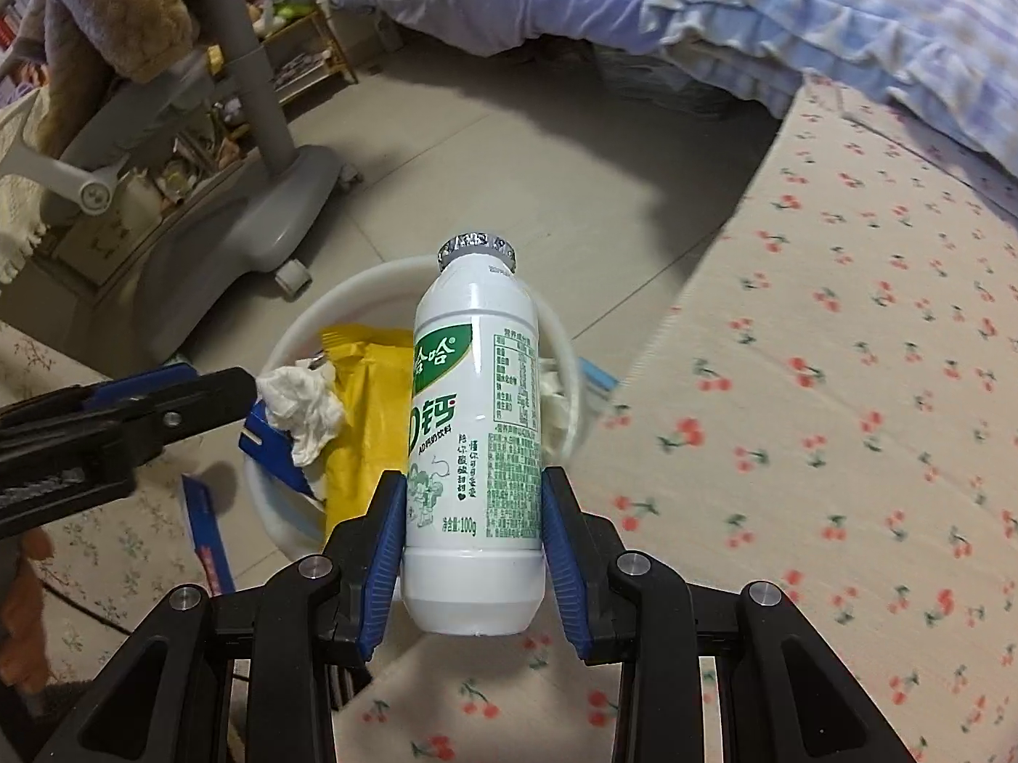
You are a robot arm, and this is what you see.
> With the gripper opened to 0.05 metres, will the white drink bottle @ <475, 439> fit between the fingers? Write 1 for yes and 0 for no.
1
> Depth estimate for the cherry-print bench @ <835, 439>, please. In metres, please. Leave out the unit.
0.14
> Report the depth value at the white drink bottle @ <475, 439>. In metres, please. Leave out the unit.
0.11
